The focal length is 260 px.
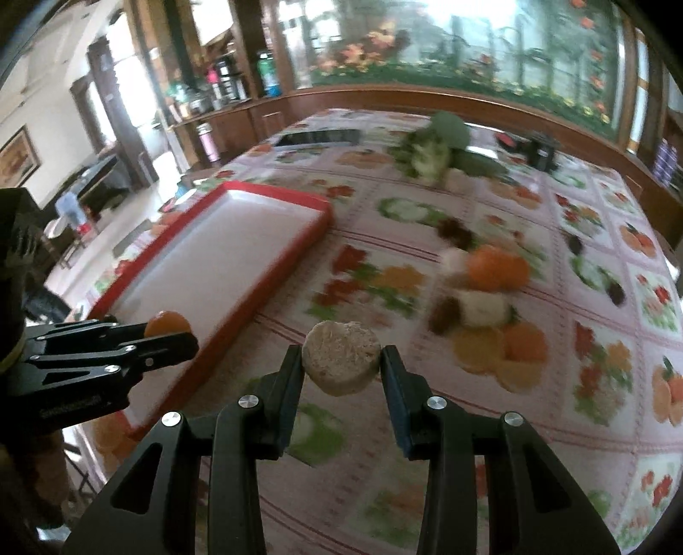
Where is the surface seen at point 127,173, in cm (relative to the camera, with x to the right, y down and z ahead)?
(-302.0, -159.0, 256.9)

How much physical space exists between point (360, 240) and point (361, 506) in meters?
0.232

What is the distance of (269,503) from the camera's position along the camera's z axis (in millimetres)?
123

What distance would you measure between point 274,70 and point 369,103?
22.63 inches

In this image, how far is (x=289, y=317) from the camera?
0.216m

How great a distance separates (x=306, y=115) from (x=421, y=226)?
1.335m

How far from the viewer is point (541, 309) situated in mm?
183

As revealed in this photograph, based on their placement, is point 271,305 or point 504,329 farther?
point 271,305

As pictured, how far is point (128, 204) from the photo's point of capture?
250.0cm

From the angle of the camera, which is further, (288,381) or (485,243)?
(485,243)

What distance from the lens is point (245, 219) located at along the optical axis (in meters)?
0.317

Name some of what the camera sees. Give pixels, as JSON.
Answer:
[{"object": "flowered tablecloth", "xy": [558, 427]}]

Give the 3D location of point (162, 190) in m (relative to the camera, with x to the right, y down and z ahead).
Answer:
(-2.081, -1.114, 2.438)

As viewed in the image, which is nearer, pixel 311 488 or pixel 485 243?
pixel 311 488

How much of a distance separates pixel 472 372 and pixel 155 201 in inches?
125.46

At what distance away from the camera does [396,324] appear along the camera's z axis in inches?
7.84

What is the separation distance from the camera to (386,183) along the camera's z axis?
329mm

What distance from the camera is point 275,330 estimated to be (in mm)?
210
